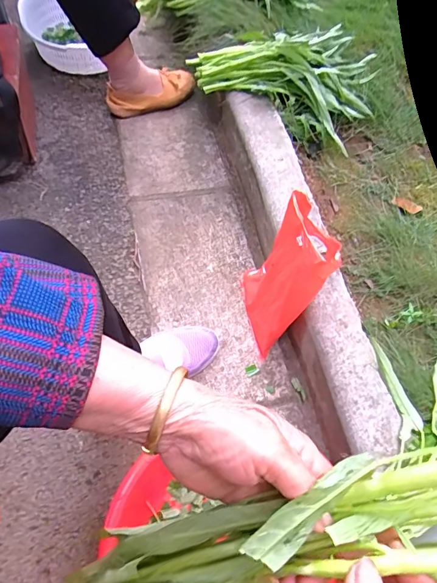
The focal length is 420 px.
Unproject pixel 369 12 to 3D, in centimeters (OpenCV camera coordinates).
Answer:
(44.4, -81.9, 123.0)

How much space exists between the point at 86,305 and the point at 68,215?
2.294 feet

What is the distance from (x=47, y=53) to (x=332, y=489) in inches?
46.86

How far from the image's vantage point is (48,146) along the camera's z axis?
998mm

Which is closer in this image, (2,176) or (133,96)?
(2,176)

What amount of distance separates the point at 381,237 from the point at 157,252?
469 mm

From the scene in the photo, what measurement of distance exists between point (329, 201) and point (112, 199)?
48.0 cm

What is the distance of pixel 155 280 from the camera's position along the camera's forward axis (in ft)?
2.815

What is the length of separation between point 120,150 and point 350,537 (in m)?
0.979

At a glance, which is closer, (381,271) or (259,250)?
(381,271)

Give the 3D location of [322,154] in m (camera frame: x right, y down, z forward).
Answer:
(0.240, -0.316, 0.964)

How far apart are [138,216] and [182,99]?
0.394m

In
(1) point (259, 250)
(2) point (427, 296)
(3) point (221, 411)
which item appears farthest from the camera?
(1) point (259, 250)

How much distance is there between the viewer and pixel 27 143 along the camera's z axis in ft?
2.981

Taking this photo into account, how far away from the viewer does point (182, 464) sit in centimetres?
26.0

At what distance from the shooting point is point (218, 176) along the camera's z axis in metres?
1.023

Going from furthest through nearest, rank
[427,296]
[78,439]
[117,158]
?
[117,158] > [427,296] > [78,439]

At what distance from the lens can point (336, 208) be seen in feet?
2.972

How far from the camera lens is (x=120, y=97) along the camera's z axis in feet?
3.430

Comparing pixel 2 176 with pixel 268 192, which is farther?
pixel 2 176

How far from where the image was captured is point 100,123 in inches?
41.61

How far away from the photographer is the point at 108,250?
34.63 inches

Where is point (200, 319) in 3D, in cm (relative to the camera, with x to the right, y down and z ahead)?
(-3.5, 5.6, 82.5)
